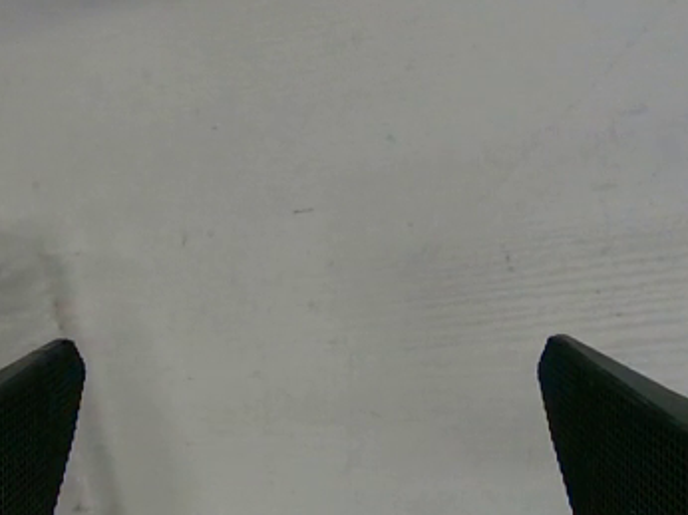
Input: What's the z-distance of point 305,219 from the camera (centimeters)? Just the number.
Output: 36.3
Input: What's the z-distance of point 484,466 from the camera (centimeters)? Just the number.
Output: 31.6
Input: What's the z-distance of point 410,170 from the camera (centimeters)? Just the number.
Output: 35.1
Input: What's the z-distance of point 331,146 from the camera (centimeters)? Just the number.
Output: 36.6
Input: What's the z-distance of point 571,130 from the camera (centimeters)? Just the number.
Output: 33.2
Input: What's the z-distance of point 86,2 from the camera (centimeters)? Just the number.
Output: 43.4
